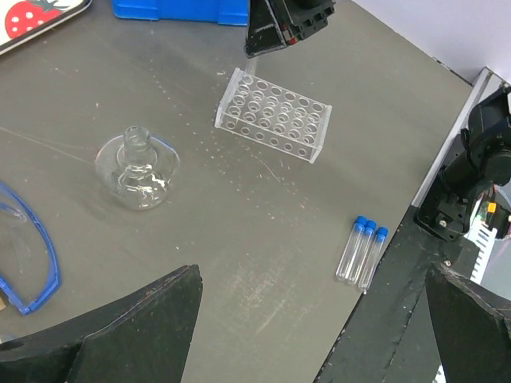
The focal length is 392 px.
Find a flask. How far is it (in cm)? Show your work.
Location: (136, 168)
Edge pixels: (104, 145), (168, 190)
Size in pixels = √((168 - 104)² + (190 - 145)²) = 78 px
Actual size ≈ 7.3 cm
Depth = focal length · actual size / size in pixels = 392 · 7.3 / 78 = 36.7 cm
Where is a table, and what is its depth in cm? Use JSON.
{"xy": [264, 203], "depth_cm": 46.0}
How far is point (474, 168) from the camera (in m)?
0.49
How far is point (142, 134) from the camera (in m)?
0.36
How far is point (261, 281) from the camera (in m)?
0.42
